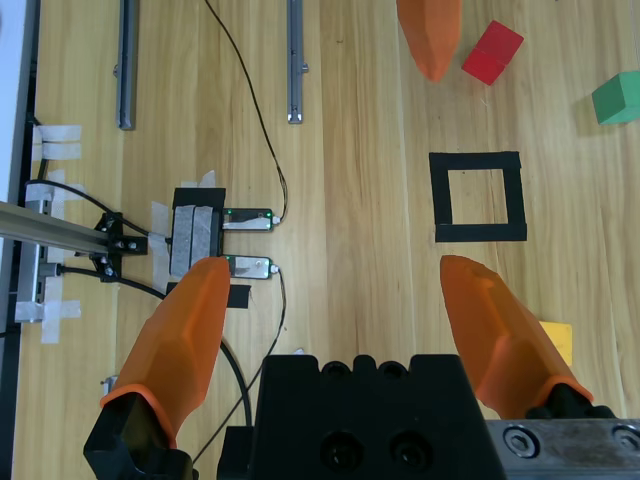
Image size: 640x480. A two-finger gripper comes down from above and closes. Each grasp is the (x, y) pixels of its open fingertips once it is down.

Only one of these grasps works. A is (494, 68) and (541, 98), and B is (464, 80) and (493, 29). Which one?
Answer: B

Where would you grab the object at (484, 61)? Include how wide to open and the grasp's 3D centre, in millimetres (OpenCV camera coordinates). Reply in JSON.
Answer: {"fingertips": [[464, 45], [510, 73]], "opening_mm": 62, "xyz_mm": [192, -216, 444]}

